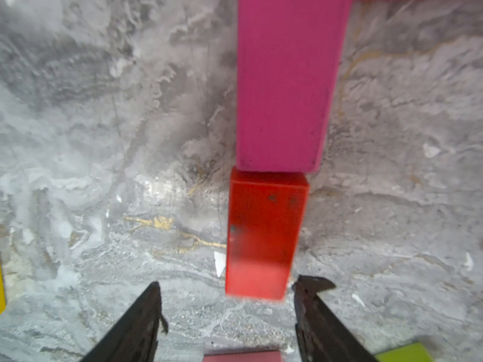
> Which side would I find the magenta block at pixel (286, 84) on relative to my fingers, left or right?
right
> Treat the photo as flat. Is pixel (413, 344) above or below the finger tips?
below
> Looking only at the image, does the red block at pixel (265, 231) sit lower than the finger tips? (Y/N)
N
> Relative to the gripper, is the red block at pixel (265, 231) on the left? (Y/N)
N
